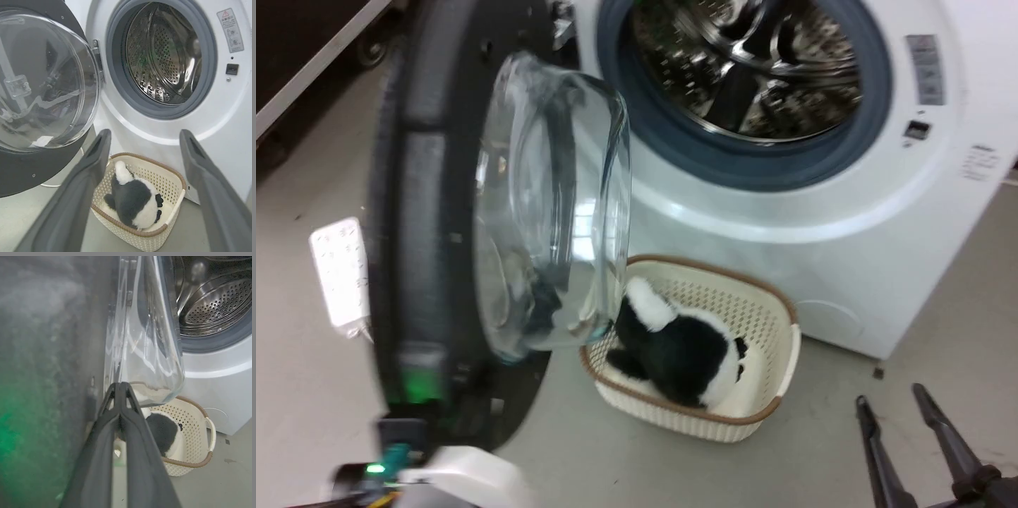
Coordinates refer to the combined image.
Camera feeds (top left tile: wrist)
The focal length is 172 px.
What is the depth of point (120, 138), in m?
0.677
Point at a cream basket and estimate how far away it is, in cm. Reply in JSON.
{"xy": [163, 176], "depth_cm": 59.5}
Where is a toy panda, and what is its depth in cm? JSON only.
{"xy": [134, 203], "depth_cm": 51.4}
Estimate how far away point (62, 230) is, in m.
0.057
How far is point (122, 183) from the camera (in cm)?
57.8
